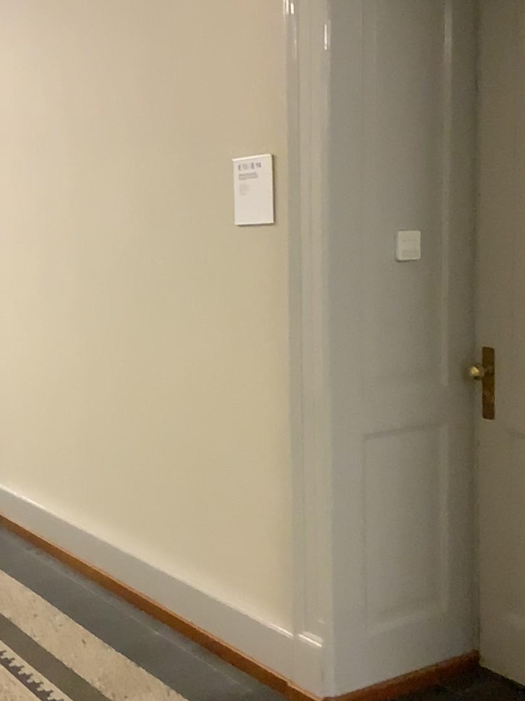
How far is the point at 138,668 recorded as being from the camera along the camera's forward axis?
138 inches

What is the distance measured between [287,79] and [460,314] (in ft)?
3.09

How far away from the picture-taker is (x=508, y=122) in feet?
10.6

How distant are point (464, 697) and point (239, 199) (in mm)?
1762

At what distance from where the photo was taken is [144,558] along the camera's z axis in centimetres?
410

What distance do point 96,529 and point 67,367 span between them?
2.41 feet

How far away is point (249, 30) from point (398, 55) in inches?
19.4

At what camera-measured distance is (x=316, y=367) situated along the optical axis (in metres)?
3.07

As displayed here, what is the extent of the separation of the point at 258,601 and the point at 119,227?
157 cm

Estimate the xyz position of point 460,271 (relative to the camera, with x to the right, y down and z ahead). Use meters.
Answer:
(0.64, -0.26, 3.35)

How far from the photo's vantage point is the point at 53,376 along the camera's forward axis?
469 cm

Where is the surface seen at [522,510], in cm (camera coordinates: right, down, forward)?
(83, 52, 335)

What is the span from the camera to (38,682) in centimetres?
341

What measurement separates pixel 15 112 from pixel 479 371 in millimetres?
2667

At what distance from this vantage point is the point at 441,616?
11.3ft

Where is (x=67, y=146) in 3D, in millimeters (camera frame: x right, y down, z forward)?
(-849, -888, 4399)

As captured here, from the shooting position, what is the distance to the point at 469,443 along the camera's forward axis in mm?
3430

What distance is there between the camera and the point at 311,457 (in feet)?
10.3
